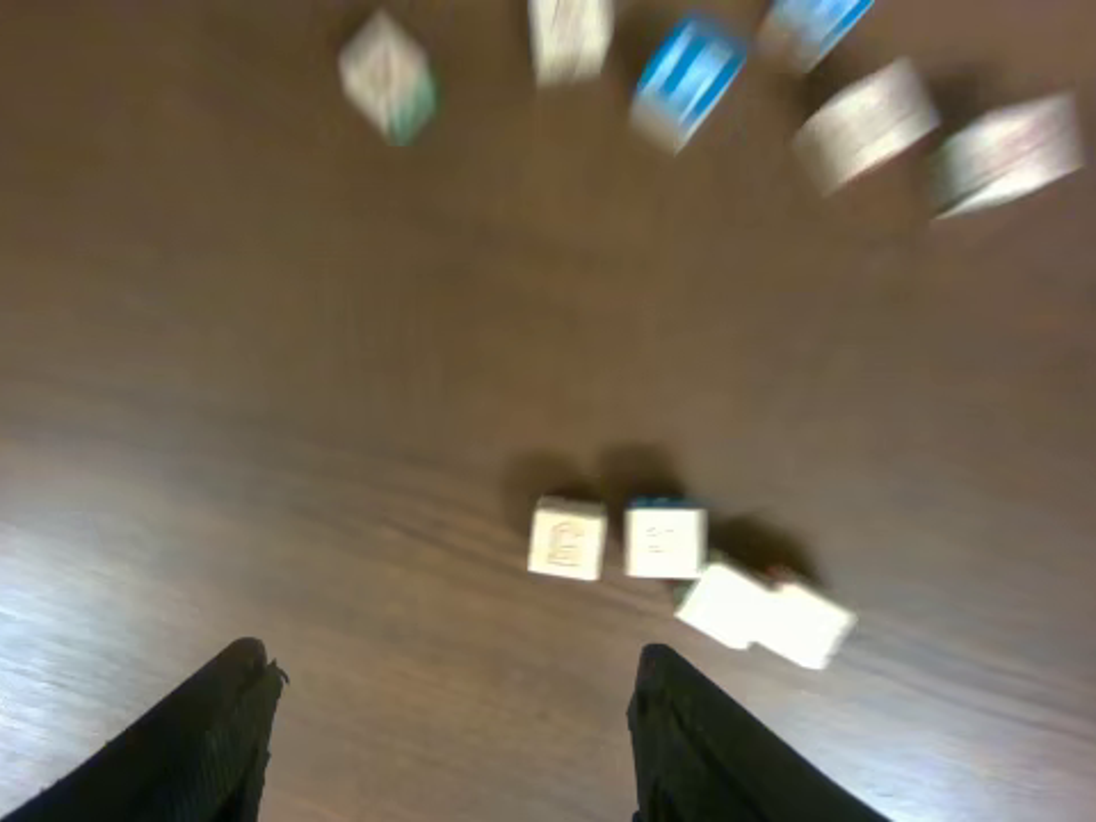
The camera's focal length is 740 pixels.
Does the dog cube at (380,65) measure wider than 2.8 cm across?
Yes
